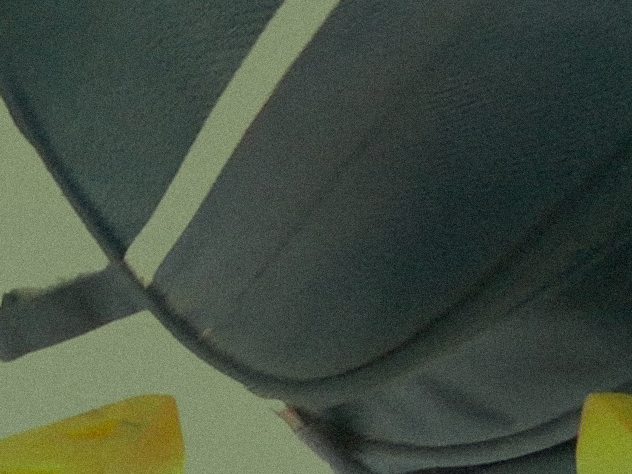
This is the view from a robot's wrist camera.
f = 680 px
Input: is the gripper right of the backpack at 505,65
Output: No.
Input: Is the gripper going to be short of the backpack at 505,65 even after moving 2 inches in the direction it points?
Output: No.
